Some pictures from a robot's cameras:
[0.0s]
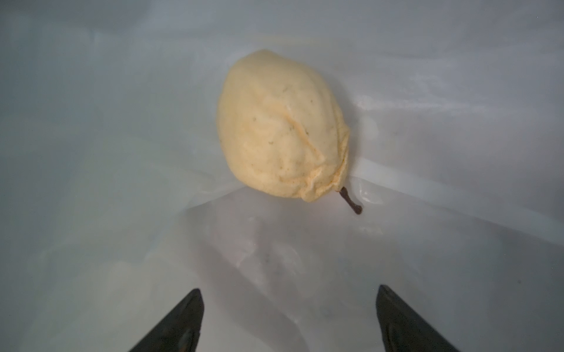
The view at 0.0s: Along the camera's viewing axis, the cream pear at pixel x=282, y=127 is 9.4 cm out.
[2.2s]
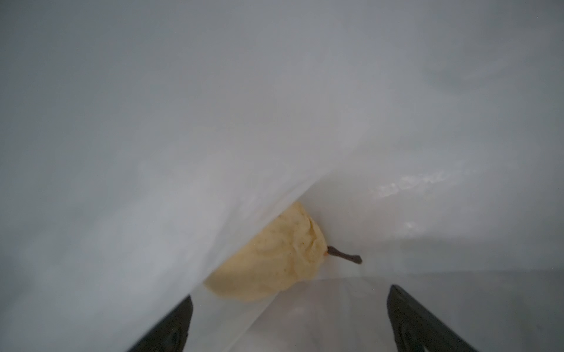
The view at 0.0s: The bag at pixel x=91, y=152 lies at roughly 23.4 cm from the camera.
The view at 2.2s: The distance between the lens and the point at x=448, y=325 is 10.9 cm.
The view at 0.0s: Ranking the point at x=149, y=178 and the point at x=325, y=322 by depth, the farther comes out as the point at x=149, y=178.
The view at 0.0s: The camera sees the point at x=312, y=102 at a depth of 9.4 cm.
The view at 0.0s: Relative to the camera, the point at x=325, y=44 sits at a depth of 16.2 cm.
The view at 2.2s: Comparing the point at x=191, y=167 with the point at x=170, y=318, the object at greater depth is the point at x=191, y=167.
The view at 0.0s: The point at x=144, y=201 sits 19.3 cm from the camera.
